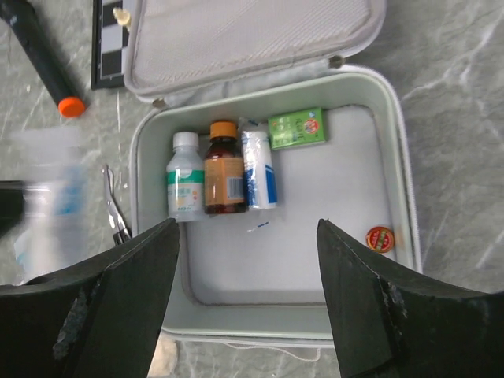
Work out which of the white bottle at (186,165) and the orange cap at (71,106) is closer to the camera.
A. the orange cap
B. the white bottle
=> B. the white bottle
How big is the white bottle at (186,165) along its longest side?
A. 9.8 cm
B. 26.6 cm
C. 43.8 cm
D. 16.2 cm
=> A. 9.8 cm
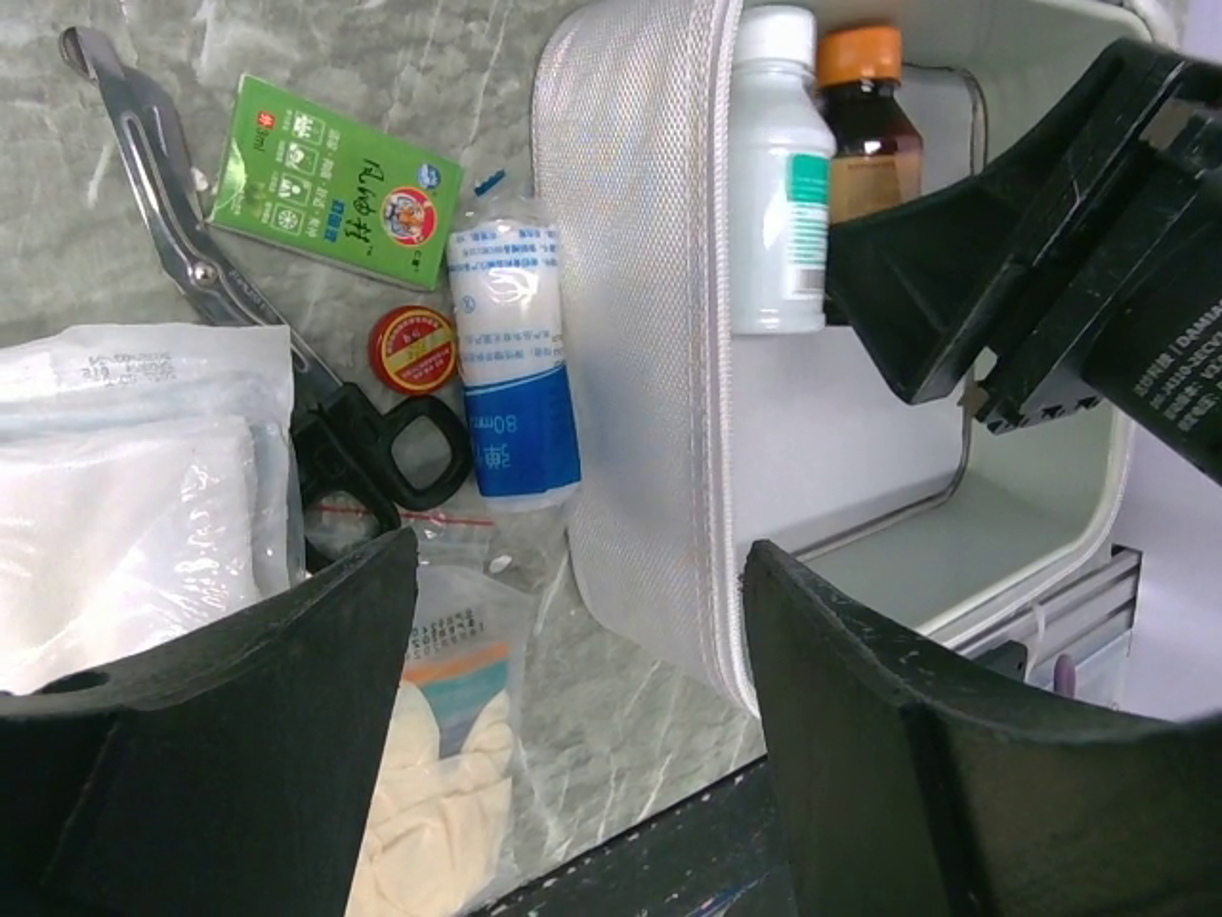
Work out which of the plastic-wrapped white roll and the brown bottle at (875,167) is closer to the camera.
A. the plastic-wrapped white roll
B. the brown bottle
=> A. the plastic-wrapped white roll
How big is the small green box along its longest side?
A. 5.6 cm
B. 3.0 cm
=> A. 5.6 cm
